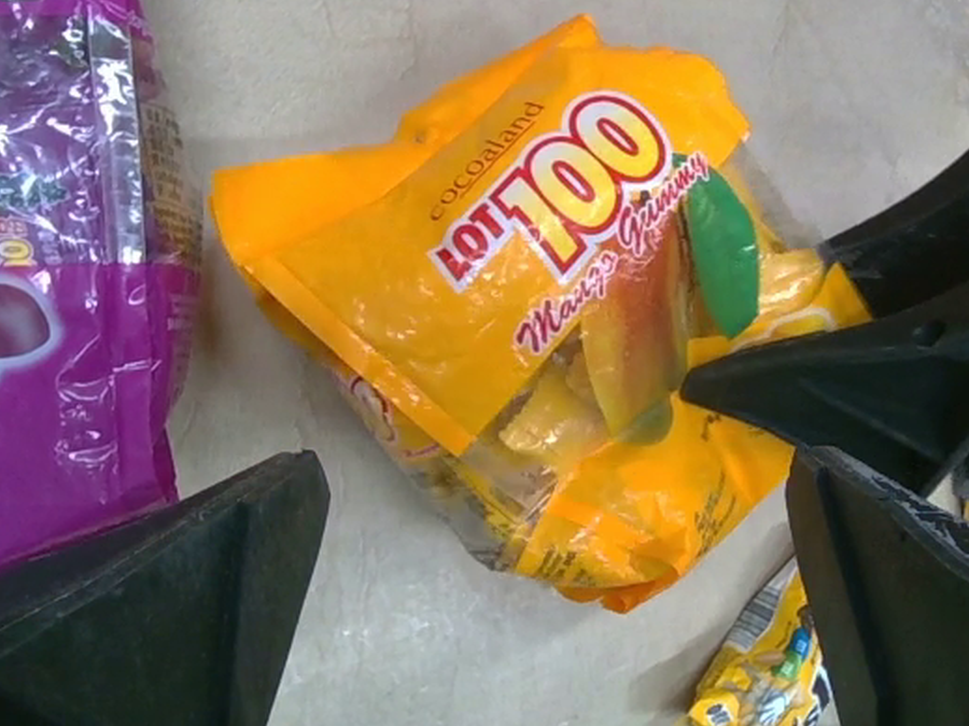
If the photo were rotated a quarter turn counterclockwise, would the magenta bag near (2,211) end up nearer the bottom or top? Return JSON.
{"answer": "bottom"}
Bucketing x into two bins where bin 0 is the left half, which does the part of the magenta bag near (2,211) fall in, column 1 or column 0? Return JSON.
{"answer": "column 0"}
